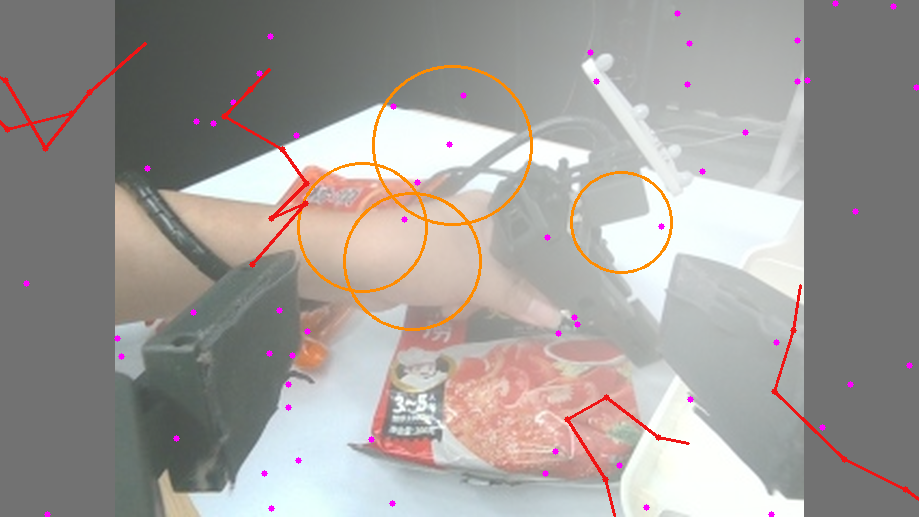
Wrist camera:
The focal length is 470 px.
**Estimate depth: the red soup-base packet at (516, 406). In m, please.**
0.242 metres

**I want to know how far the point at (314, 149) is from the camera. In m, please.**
0.632 metres

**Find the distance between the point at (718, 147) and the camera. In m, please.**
1.845 metres

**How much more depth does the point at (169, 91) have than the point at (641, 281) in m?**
0.668 metres

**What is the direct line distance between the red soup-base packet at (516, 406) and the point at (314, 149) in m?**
0.505 metres

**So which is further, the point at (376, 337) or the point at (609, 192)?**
The point at (376, 337)

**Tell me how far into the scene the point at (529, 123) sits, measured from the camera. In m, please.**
1.654 metres

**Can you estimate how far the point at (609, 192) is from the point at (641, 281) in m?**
0.172 metres

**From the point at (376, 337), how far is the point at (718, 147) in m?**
1.897 metres

